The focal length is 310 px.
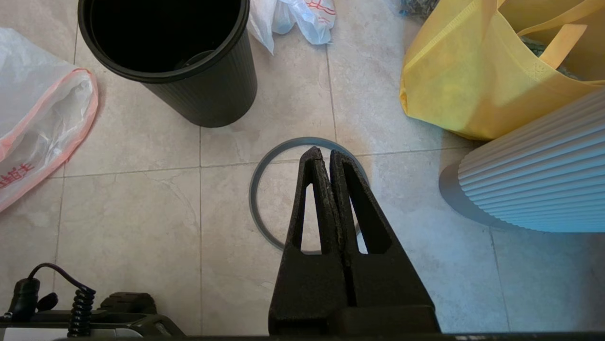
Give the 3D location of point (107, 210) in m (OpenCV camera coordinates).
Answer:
(-0.424, 0.087, 0.659)

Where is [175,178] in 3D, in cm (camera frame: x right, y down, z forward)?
(-28.1, 1.8, 67.3)

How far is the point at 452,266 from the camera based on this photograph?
24.67 inches

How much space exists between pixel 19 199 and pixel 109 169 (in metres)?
0.20

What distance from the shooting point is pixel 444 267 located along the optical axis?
626mm

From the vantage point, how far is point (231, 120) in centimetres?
68.0

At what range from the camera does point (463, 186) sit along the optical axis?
55.9 cm

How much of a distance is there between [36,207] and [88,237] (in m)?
0.14

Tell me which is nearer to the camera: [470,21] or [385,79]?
[470,21]

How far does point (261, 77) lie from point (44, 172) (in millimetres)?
524

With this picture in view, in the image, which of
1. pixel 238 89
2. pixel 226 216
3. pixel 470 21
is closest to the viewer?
pixel 470 21

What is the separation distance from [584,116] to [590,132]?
22 millimetres

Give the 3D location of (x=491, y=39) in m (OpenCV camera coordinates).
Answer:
(0.264, -0.183, 0.421)

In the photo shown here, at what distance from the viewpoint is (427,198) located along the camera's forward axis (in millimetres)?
658

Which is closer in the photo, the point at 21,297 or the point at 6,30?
the point at 21,297

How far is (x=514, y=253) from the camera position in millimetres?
633

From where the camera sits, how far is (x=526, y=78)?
392 millimetres

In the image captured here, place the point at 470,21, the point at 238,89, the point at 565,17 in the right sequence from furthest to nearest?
1. the point at 238,89
2. the point at 470,21
3. the point at 565,17

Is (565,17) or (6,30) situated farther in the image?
(6,30)

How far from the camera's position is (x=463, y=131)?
1.933ft

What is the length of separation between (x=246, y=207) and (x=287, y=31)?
1.393 ft

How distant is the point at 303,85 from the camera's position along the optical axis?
2.339 ft

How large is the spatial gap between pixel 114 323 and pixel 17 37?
0.60m
